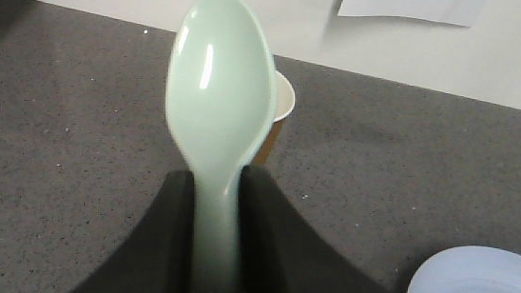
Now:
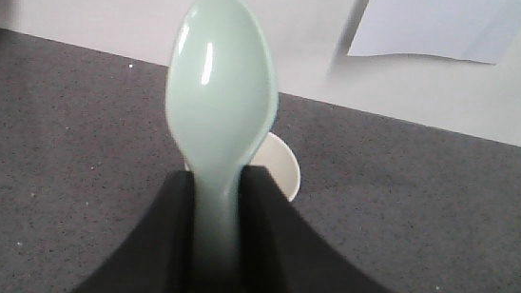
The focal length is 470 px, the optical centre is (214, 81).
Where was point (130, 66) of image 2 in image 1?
[145, 31]
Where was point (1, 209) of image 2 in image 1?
[40, 141]
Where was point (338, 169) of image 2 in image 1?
[329, 116]
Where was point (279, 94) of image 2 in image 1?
[278, 60]
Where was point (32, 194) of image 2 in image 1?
[66, 130]
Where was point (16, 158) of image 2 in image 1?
[50, 103]
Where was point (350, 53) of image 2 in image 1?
[340, 14]
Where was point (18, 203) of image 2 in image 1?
[54, 136]
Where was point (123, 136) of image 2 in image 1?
[140, 88]
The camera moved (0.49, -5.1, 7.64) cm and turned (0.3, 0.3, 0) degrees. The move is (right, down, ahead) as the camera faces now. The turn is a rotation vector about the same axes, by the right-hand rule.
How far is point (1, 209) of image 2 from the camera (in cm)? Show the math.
Same point in image 1: (40, 141)
Lens distortion: small
Without the rotation = (40, 141) rotated by (-0.3, -0.3, 0) degrees = (37, 144)
Shift in y = 144 − 209 = -65 px
Pixels from centre = 144 − 81 = 63 px
Depth = (focal length × move down − pixels from centre × move ahead) ÷ shift = (470 × (-5.1) − 63 × 7.64) ÷ (-65) = (-2397 − 481.32) ÷ (-65) = -2878.32 ÷ (-65) = 44.3 cm
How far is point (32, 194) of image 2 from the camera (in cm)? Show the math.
Same point in image 1: (66, 130)
Lens distortion: small
Without the rotation = (66, 130) rotated by (-0.3, -0.3, 0) degrees = (63, 133)
Shift in y = 133 − 194 = -61 px
Pixels from centre = 133 − 81 = 52 px
Depth = (focal length × move down − pixels from centre × move ahead) ÷ shift = (470 × (-5.1) − 52 × 7.64) ÷ (-61) = (-2397 − 397.28) ÷ (-61) = -2794.28 ÷ (-61) = 45.8 cm
